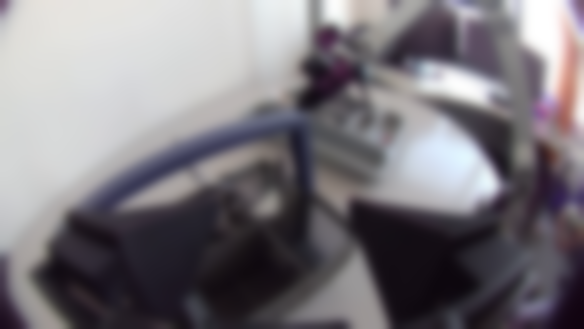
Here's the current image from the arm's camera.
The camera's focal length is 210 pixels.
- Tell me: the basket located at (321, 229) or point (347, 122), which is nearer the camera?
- the basket located at (321, 229)
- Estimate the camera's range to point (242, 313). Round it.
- 0.18 meters
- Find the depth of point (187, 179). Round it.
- 0.40 meters
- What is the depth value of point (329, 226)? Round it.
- 0.20 meters
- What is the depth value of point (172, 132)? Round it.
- 0.58 meters
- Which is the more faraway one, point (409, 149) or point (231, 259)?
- point (409, 149)
